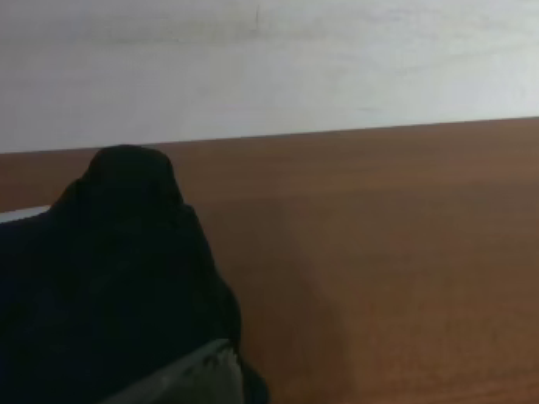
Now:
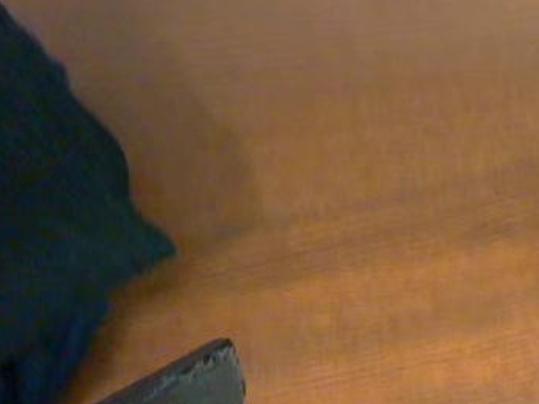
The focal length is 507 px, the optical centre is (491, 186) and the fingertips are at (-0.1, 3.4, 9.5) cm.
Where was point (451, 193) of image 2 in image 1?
out of view
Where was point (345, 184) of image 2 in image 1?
[437, 360]
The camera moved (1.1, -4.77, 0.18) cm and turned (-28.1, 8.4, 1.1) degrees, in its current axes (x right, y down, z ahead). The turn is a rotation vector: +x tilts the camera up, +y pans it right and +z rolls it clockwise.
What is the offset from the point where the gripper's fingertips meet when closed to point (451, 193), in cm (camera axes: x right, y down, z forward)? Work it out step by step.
Same point in image 1: out of view, so can't triangulate
Estimated depth ≈ 31.9 cm
Right of the camera = (x - centre x) × depth / focal length = (451 - 491) × 31.9 / 507 = -2.5 cm
Down from the camera = (y - centre y) × depth / focal length = (193 - 186) × 31.9 / 507 = 0.4 cm
From the fingertips = (right, down, depth) - fingertips = (-2.5, 0.4, 31.9) - (-0.1, 3.4, 9.5) = (-2.4, -3.0, 22.4) cm
Would closing now pinch that exact spot? no
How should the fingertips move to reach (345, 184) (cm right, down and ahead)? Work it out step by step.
Same point in image 1: (437, 360)
Lens distortion: small
Corrected for the turn = (437, 360) rotated by (28.1, -8.4, -1.1) degrees = (364, 107)
Parallax in y = 107 - 184 = -77 px
Pixels from centre = 107 - 186 = -79 px
Depth = (focal length × move down - pixels from centre × move ahead) / parallax = (507 × (-4.77) - (-79) × 0.18) / (-77) = (-2418.39 - (-14.22)) / (-77) = -2404.17 / (-77) = 31.2 cm
Right of the camera = (x - centre x) × depth / focal length = (345 - 491) × 31.2 / 507 = -9.0 cm
Down from the camera = (y - centre y) × depth / focal length = (184 - 186) × 31.2 / 507 = -0.1 cm
From the fingertips = (right, down, depth) - fingertips = (-9.0, -0.1, 31.2) - (-0.1, 3.4, 9.5) = (-8.9, -3.5, 21.7) cm
Would closing now pinch that exact spot? no
